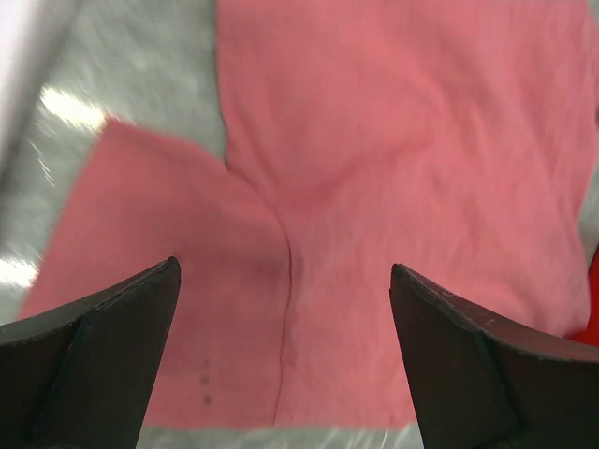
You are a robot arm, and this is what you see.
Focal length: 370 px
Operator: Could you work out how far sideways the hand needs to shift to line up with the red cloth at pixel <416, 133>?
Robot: 0.107 m to the right
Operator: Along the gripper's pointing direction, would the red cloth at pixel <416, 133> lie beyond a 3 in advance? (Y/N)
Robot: Y
